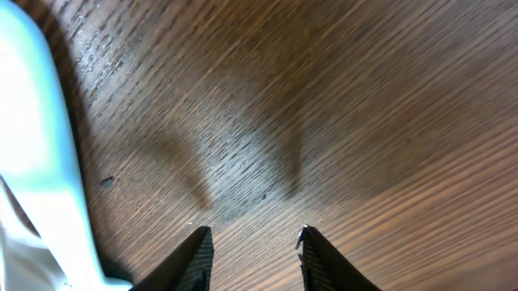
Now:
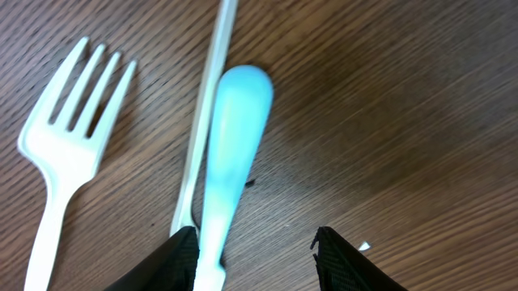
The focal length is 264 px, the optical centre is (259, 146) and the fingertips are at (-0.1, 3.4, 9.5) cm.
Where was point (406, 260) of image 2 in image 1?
[367, 235]
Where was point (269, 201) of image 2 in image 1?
[150, 198]
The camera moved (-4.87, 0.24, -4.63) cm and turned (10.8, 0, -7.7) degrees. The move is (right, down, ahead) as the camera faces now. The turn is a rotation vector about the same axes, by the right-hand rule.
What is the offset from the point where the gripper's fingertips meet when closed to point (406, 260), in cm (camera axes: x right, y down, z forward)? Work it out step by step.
Same point in image 1: (367, 235)
Lens distortion: small
Corrected for the turn = (367, 235) rotated by (-10.8, 0, 7.7) degrees = (359, 310)
Shift in y = 310 − 260 = 50 px
Pixels from centre = 310 − 146 = 164 px
Depth = (focal length × move down − pixels from centre × move ahead) ÷ shift = (264 × 0.24 − 164 × (-4.63)) ÷ 50 = (63.36 − (-759.32)) ÷ 50 = 822.68 ÷ 50 = 16.5 cm
Right of the camera ≈ 9.4 cm
Down from the camera ≈ 7.2 cm
Offset = (right, down, depth) − fingertips = (9.4, 7.2, 16.5) − (-0.1, 3.4, 9.5) = (9.5, 3.8, 7.0) cm
Between the fingers? no
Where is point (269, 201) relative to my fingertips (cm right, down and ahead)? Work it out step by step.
Same point in image 1: (150, 198)
Lens distortion: small
Corrected for the turn = (150, 198) rotated by (-10.8, 0, 7.7) degrees = (135, 236)
Shift in x = 135 − 269 = -134 px
Pixels from centre = 135 − 259 = -124 px
Depth = (focal length × move right − pixels from centre × move ahead) ÷ shift = (264 × (-4.87) − (-124) × (-4.63)) ÷ (-134) = (-1285.68 − 574.12) ÷ (-134) = -1859.8 ÷ (-134) = 13.9 cm
Right of the camera = (x − centre x) × depth ÷ focal length = (269 − 259) × 13.9 ÷ 264 = 0.5 cm
Down from the camera = (y − centre y) × depth ÷ focal length = (201 − 146) × 13.9 ÷ 264 = 2.9 cm
Offset = (right, down, depth) − fingertips = (0.5, 2.9, 13.9) − (-0.1, 3.4, 9.5) = (0.6, -0.5, 4.4) cm
Between the fingers? no
